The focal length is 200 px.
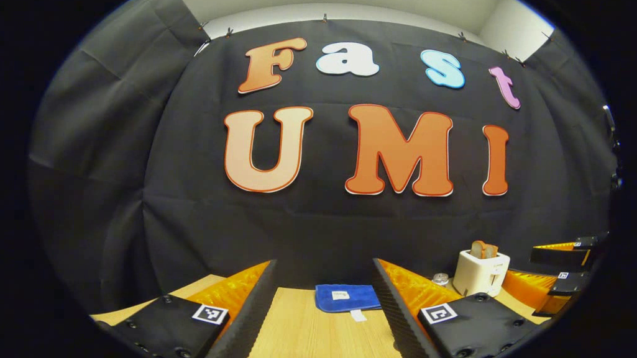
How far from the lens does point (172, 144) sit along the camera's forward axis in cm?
57.4

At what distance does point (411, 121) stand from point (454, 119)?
0.179 m

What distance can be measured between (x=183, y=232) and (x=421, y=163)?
0.833 m

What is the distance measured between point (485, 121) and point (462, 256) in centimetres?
56.5

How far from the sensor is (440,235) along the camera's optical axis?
20.83 inches

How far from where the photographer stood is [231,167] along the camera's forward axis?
0.596m

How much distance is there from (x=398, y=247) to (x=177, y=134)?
2.883ft

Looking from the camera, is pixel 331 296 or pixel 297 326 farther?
pixel 331 296

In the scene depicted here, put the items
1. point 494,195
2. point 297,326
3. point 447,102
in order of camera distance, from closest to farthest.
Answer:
point 297,326 < point 494,195 < point 447,102

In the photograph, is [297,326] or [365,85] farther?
[365,85]

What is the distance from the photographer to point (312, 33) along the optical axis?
0.659 m

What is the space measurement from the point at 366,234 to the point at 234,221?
41.5 centimetres

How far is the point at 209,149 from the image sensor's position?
0.602 metres

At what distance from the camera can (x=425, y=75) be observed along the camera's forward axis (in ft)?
1.907

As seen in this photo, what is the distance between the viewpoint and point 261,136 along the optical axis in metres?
0.612

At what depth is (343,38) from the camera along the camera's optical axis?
64.2 centimetres

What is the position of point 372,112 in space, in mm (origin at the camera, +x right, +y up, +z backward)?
(170, 240, -582)

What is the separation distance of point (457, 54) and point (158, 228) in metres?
1.521

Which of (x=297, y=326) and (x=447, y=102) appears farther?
(x=447, y=102)

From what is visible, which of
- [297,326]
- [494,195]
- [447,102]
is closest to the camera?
[297,326]

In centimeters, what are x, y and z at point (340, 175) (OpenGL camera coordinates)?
(6.4, 1.2, -58.1)

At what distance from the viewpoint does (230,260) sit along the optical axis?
1.877 feet

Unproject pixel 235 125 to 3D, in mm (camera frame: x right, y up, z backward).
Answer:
(-280, 204, -610)
